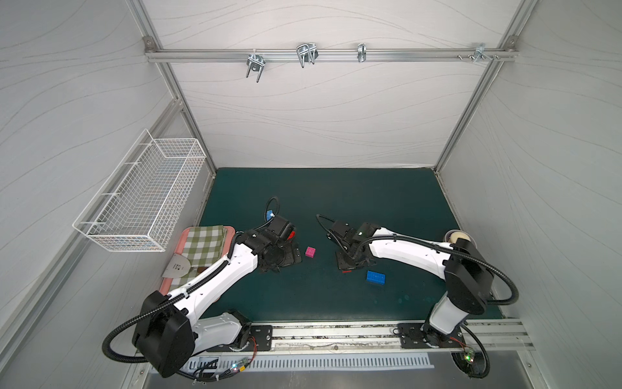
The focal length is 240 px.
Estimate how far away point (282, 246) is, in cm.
74.3
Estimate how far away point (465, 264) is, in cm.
51.0
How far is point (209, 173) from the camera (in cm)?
124.3
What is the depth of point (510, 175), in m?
0.825
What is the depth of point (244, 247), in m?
0.550
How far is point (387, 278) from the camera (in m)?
0.856
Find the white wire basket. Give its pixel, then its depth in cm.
(164, 172), 77.8 cm
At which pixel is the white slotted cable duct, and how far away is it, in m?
(229, 363), 0.710 m
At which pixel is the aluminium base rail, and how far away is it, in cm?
(337, 336), 76.5 cm
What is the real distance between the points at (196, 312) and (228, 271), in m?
0.090
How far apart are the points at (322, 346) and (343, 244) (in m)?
0.350
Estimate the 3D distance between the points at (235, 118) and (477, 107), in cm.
102.2
